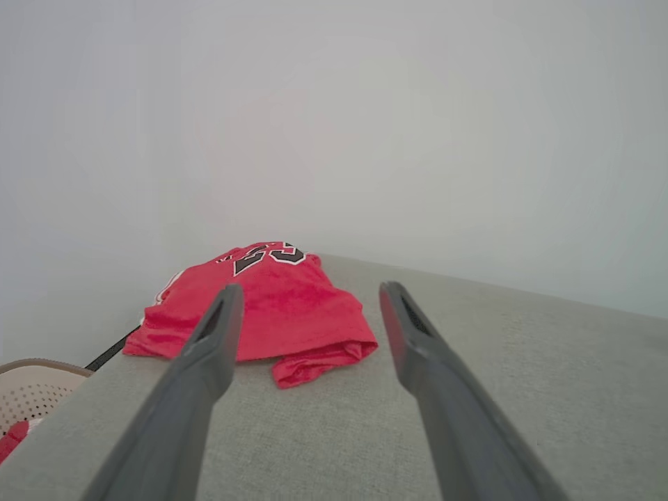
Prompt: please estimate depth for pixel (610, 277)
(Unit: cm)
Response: 62.1 centimeters

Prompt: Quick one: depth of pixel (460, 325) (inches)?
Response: 15.5 inches

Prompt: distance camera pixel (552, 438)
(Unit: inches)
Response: 10.6 inches

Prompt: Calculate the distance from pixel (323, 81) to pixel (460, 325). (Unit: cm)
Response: 45.8 centimeters

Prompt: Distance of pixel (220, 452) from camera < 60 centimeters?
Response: yes

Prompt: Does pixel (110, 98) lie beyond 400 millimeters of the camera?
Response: yes

